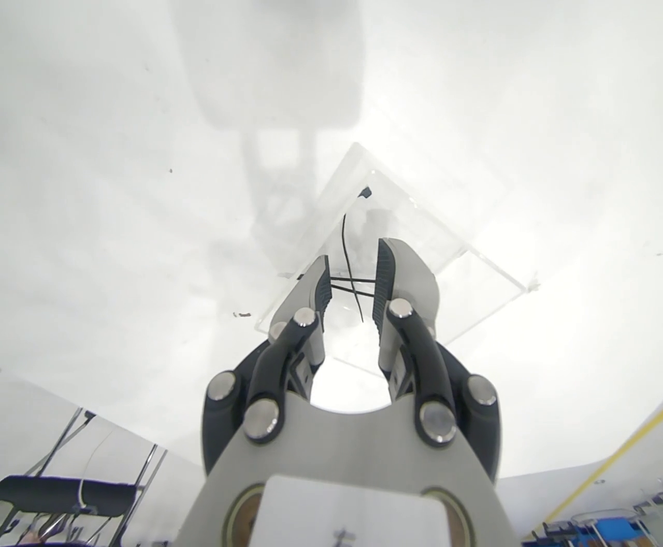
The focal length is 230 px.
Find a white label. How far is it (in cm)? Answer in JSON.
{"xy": [300, 512], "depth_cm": 4.4}
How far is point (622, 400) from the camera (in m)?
0.261
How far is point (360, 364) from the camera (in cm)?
20.8
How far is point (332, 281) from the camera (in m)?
0.151
